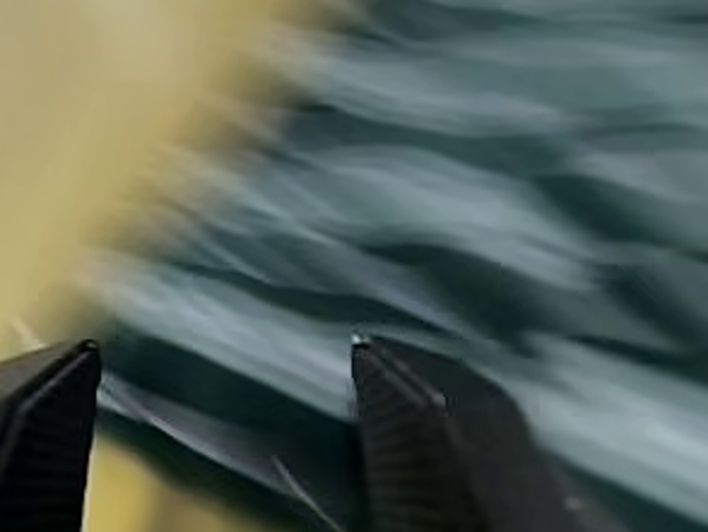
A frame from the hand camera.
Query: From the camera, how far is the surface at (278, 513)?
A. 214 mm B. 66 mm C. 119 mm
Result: C.
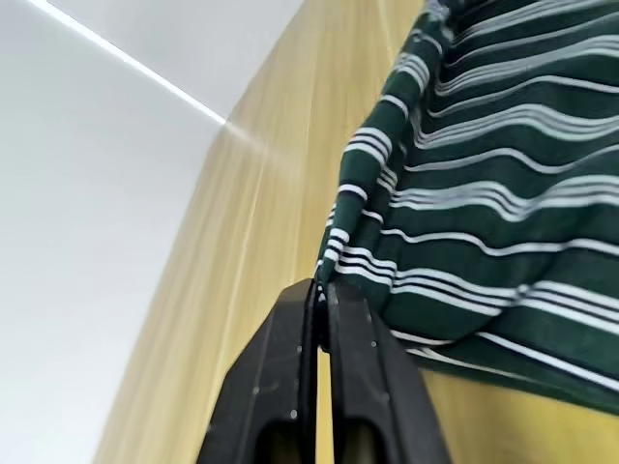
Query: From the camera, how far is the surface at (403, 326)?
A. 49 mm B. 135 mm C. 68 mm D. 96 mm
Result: D.
